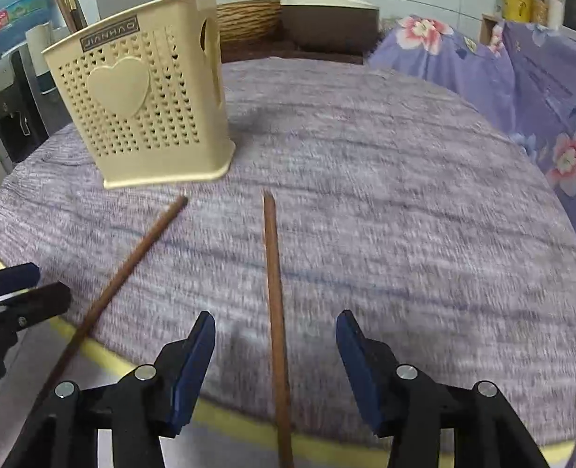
depth of the spot at (x=256, y=241)
Answer in inches.
Answer: Around 7.3 inches
I'd like the distance from the camera to the spot at (x=243, y=465). Answer in inches.
Answer: Around 3.8 inches
Depth-wise, how much farther is the spot at (x=354, y=302) than the spot at (x=379, y=444) (inches)?
Answer: Around 2.1 inches
What depth does the camera see the spot at (x=152, y=321) at (inches)?
Answer: Around 5.8 inches
Kindly provide the distance between the spot at (x=152, y=321) and the spot at (x=354, y=302). Answer in inches.
Answer: Around 4.6 inches
How much further from the lens than the spot at (x=102, y=243) is the spot at (x=58, y=156) (inches)?
Answer: Around 4.8 inches
Tell me the distance between the spot at (x=256, y=241) and the spot at (x=58, y=156). Answer in inches.
Answer: Around 14.2 inches
